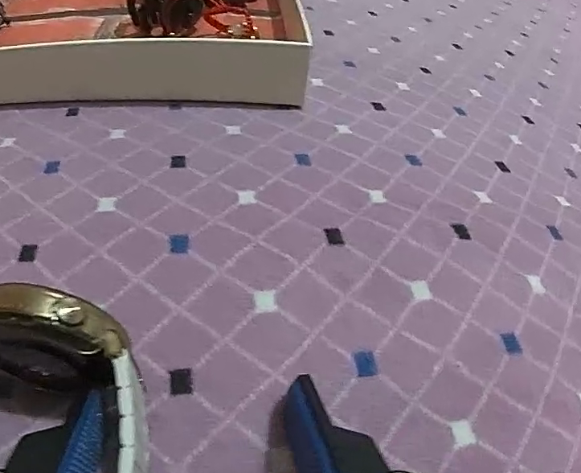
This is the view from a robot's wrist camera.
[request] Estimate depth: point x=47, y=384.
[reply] 11.5cm.
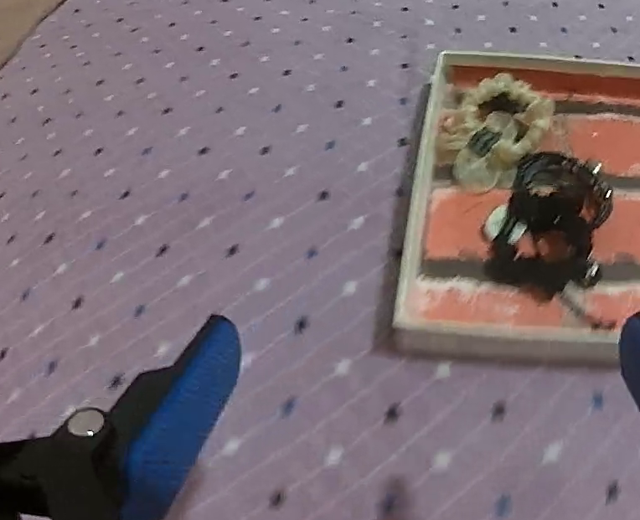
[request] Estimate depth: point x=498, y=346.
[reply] 24.6cm.
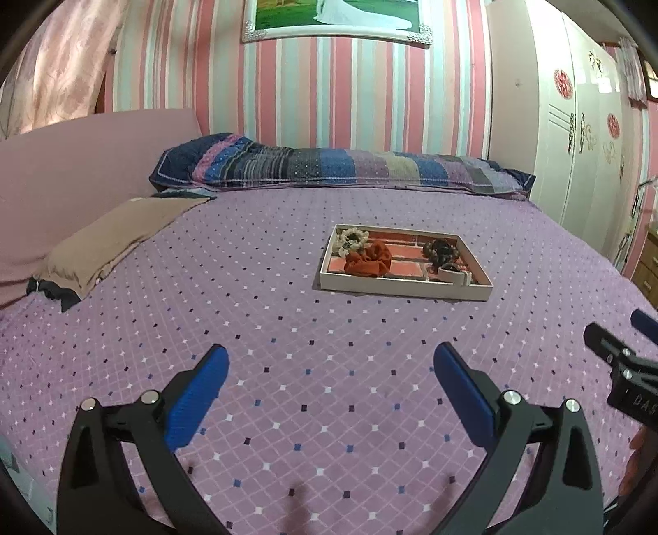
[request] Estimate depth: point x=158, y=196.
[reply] 98.5cm.
